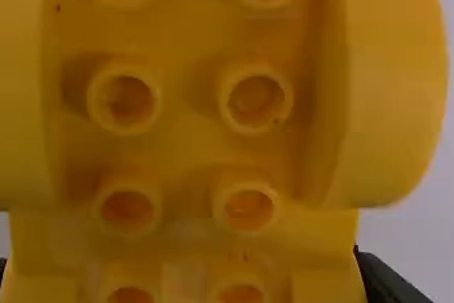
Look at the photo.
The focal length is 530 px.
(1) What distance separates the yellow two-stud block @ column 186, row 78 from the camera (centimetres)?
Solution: The depth of the yellow two-stud block is 6.9 centimetres.
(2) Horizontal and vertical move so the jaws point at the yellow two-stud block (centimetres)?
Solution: The end effector points straight at the yellow two-stud block after shifting 0.0 centimetres to the right and 4.4 centimetres up.
